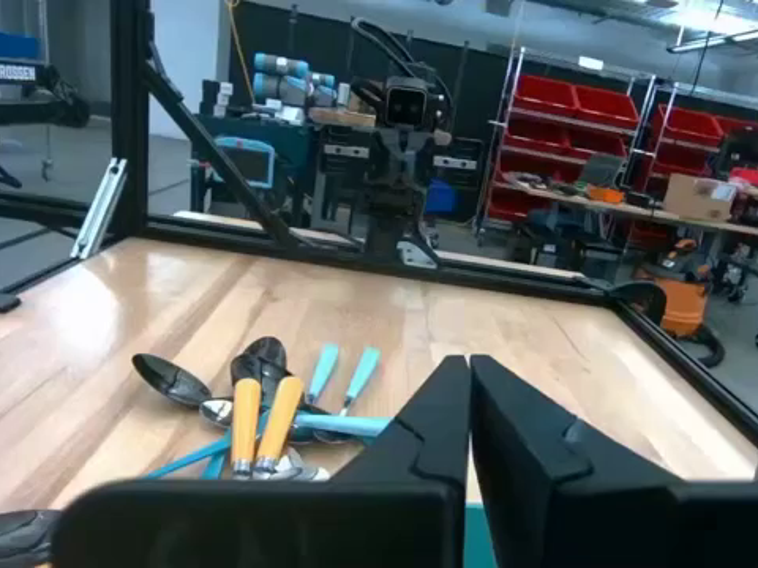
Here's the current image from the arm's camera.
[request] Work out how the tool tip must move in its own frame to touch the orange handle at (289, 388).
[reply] It's 0.107 metres to the left, 0.154 metres down and 0.244 metres forward.
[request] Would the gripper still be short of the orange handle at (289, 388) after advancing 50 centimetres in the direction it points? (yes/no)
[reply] No.
